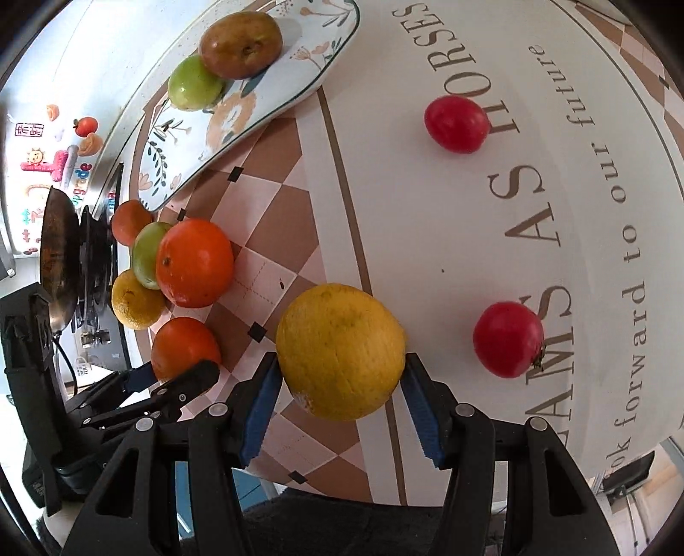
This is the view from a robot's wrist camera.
Q1. Planning a pinch grasp on the yellow fruit near column 340, row 353: how wide is it in cm? Digits only.
A1. 5.7

Q2. Distance of the yellow fruit near column 340, row 353 from the lens in cm? Digits only.
A2. 9.1

